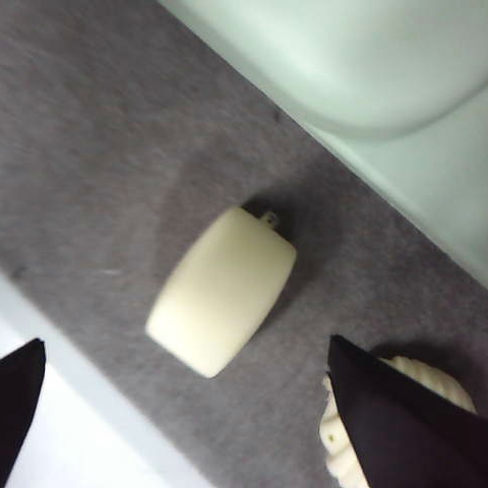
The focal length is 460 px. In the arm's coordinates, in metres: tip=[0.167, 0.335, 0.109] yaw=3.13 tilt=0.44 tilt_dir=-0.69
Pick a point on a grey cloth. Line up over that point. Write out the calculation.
Grey cloth: pixel (78, 132)
Where the gripper would land: (225, 316)
Offset right in the picture: about -0.079 m
Offset up in the picture: about 0.070 m
Picture right, in the arm's axes = (cos(yaw), sin(yaw)) = (cos(3.13), sin(3.13)) = (-1.000, 0.012)
Picture up, in the arm's axes = (-sin(yaw), cos(yaw)) = (-0.012, -1.000)
Move = offset right * picture right + offset up * picture up = -0.079 * (-1.000, 0.012) + 0.070 * (-0.012, -1.000) = (0.078, -0.071) m
New position = tip + move = (0.167, 0.335) + (0.078, -0.071) = (0.245, 0.264) m
Length of the move = sqrt(0.078^2 + (-0.071)^2) = 0.105 m
Lined up before the move (within 0.02 m)? 0.105 >= 0.02, so no
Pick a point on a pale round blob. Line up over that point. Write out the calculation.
Pale round blob: pixel (343, 463)
Where the gripper would land: (225, 316)
Offset right in the picture: about 0.042 m
Offset up in the picture: about -0.059 m
Picture right, in the arm's axes = (cos(yaw), sin(yaw)) = (cos(3.13), sin(3.13)) = (-1.000, 0.012)
Picture up, in the arm's axes = (-sin(yaw), cos(yaw)) = (-0.012, -1.000)
Move = offset right * picture right + offset up * picture up = 0.042 * (-1.000, 0.012) + (-0.059) * (-0.012, -1.000) = (-0.041, 0.060) m
New position = tip + move = (0.167, 0.335) + (-0.041, 0.060) = (0.126, 0.395) m
Length of the move = sqrt((-0.041)^2 + 0.060^2) = 0.073 m
Lined up before the move (within 0.02 m)? 0.073 >= 0.02, so no
